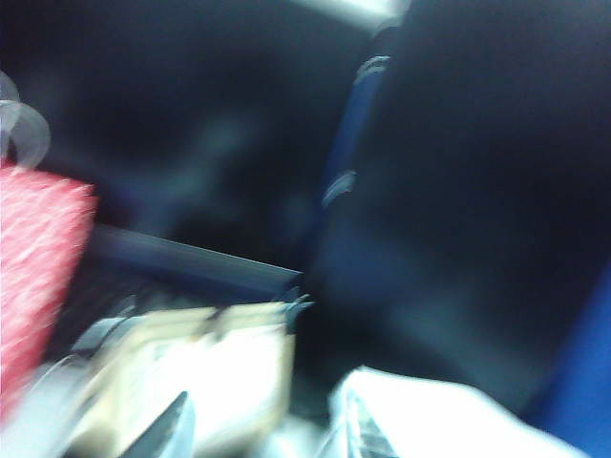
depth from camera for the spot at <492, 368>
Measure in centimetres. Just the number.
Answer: 50.9
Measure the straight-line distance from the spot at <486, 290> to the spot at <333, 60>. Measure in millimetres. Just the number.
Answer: 319
